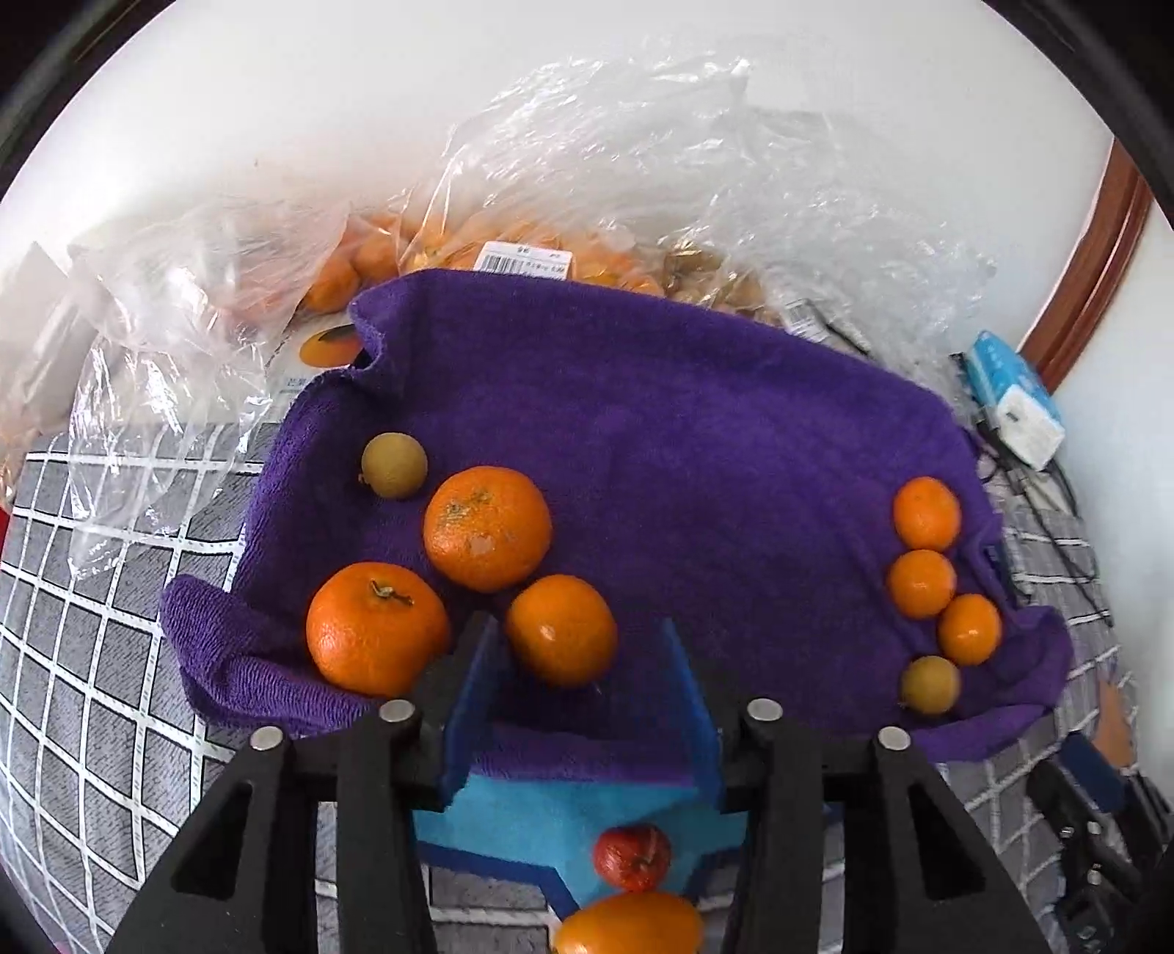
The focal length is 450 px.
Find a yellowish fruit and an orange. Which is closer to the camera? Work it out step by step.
Yellowish fruit: pixel (395, 464), depth ≈ 15.2 cm
Orange: pixel (562, 630), depth ≈ 11.7 cm
Compare the depths: 11.7 < 15.2
Closer: orange
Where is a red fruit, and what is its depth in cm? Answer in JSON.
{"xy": [632, 857], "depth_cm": 9.7}
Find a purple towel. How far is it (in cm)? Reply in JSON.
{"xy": [698, 441], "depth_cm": 20.2}
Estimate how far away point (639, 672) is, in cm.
14.1
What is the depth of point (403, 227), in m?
0.232
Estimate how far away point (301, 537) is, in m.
0.126
